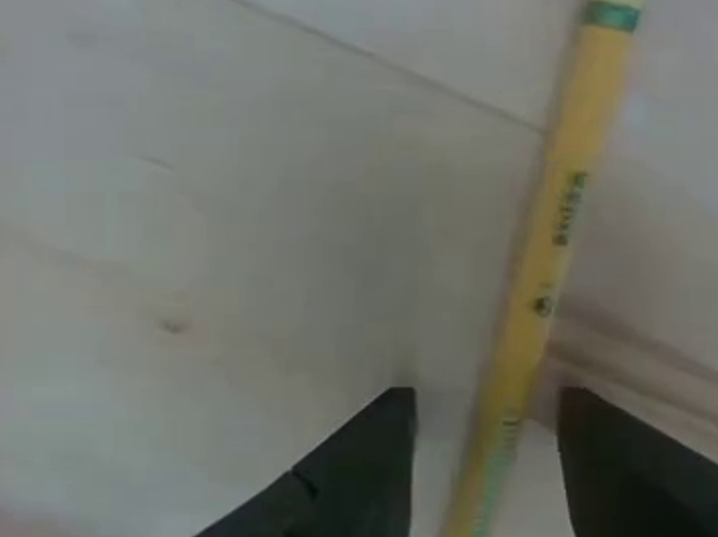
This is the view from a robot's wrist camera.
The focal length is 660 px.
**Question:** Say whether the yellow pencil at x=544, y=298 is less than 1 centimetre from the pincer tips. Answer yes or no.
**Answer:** no

